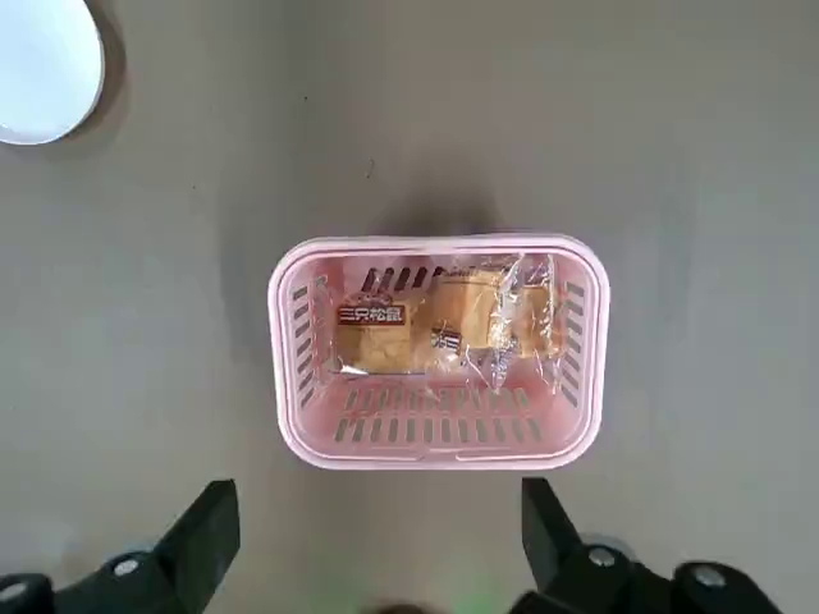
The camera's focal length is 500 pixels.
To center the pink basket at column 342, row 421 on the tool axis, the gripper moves 2.4 inches left and 3.7 inches down.
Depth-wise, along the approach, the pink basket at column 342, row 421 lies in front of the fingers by 12.8 inches.
